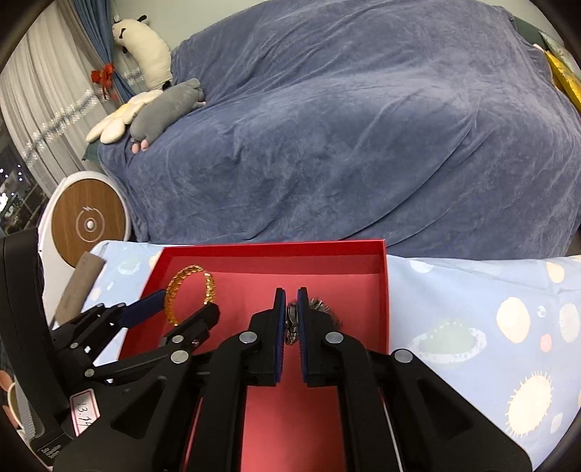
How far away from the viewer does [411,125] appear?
1.425 feet

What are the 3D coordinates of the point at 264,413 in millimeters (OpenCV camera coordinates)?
(-21, 147, 141)

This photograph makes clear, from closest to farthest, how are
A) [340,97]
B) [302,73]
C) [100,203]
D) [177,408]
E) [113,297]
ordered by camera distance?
[177,408] < [113,297] < [340,97] < [302,73] < [100,203]

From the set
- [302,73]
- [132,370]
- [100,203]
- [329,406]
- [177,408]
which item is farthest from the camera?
[100,203]

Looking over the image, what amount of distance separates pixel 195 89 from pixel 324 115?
2.702 feet

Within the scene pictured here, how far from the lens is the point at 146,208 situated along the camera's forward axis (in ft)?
3.142

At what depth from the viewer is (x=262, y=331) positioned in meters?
0.087

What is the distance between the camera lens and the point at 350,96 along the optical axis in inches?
19.59

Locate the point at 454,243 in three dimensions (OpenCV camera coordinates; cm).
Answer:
(48.7, 2.4, 53.7)

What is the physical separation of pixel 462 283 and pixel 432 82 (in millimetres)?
648

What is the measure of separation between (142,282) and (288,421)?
0.910 ft

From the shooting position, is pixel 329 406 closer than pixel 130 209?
Yes

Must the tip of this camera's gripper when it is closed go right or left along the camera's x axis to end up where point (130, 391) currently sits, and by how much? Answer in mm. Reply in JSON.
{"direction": "left", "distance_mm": 51}

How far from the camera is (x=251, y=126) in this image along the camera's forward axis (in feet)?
1.944

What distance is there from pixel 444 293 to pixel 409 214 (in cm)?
45.7

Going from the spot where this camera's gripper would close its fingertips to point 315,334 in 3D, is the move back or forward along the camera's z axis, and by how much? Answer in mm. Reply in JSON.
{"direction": "back", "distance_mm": 45}

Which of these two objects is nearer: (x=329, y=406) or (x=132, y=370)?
(x=132, y=370)

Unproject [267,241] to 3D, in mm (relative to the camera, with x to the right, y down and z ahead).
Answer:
(-86, 20, 806)

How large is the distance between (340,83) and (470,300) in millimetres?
686

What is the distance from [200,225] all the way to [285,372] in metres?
0.852

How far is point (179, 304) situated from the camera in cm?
23.7

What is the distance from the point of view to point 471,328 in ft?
0.427

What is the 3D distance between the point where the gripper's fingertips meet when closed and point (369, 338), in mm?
83

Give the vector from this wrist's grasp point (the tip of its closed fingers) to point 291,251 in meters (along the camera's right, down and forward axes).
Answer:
(0.000, -0.023, 0.062)

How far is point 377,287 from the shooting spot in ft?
0.605

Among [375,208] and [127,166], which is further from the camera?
[127,166]

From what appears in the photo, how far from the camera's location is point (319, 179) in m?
0.609
